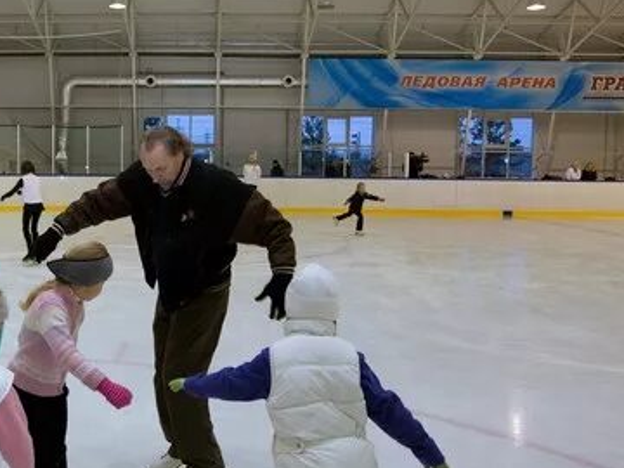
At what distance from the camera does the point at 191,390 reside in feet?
6.57

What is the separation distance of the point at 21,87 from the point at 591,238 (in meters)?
15.2

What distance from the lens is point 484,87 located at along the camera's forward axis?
20427 mm

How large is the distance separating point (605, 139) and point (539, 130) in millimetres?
1996

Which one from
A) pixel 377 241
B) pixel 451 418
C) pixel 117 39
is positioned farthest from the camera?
pixel 117 39

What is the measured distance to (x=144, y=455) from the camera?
3330 mm

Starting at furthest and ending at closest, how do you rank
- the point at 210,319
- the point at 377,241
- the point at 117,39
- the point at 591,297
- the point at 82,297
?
the point at 117,39 > the point at 377,241 > the point at 591,297 > the point at 210,319 > the point at 82,297

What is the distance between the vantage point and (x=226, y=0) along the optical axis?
19008mm

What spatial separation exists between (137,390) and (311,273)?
267cm

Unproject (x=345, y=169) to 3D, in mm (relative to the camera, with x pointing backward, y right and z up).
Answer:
(-19247, 741, 1575)

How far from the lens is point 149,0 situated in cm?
1875

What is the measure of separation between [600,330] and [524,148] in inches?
667

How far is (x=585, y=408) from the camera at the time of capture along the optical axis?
4.45 m

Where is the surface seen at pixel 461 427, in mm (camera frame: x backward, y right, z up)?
(-4000, 701, -936)

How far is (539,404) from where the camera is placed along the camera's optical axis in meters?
4.45

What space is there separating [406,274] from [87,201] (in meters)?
6.32

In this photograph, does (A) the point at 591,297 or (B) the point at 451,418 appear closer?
(B) the point at 451,418

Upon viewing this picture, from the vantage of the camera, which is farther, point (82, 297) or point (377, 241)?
point (377, 241)

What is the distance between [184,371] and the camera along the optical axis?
2.85m

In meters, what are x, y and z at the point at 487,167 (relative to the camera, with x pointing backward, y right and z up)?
(-22.67, 4.69, 1.85)

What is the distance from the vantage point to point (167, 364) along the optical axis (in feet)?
9.43

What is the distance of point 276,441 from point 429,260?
8493 millimetres

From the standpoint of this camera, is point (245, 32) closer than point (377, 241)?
No
